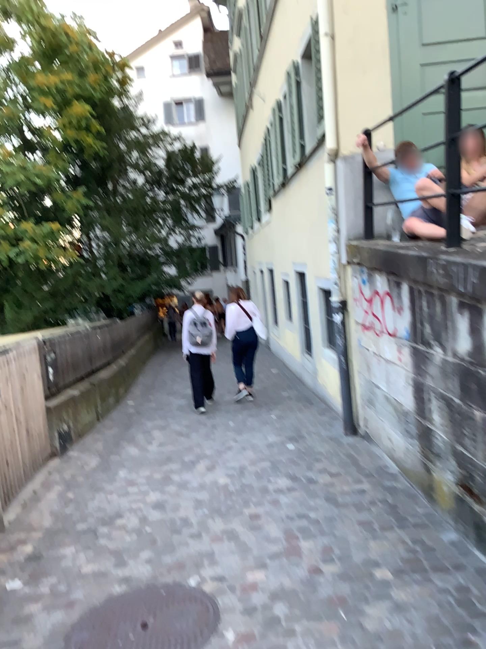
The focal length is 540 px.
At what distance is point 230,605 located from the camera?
264cm

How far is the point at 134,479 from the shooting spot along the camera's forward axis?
4723mm

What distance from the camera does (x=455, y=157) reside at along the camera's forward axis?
10.1 feet

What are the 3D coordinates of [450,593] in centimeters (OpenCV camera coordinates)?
(99, 130, 255)

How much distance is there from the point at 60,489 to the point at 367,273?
3195 mm

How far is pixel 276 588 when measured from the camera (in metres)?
2.75

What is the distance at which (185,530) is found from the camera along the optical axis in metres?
3.57

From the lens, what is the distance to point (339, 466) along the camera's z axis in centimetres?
446

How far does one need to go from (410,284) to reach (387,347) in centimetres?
80

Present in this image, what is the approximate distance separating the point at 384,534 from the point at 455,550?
0.41m

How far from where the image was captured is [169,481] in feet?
15.0

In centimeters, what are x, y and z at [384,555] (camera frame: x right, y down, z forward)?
(78, 129, 294)

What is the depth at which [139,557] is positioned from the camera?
3.25 m

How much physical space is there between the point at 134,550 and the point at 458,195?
2.87 metres

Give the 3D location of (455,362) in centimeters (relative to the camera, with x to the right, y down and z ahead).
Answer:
(116, 24, 292)

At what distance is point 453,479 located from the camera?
3.06m

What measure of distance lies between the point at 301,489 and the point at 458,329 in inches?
73.2
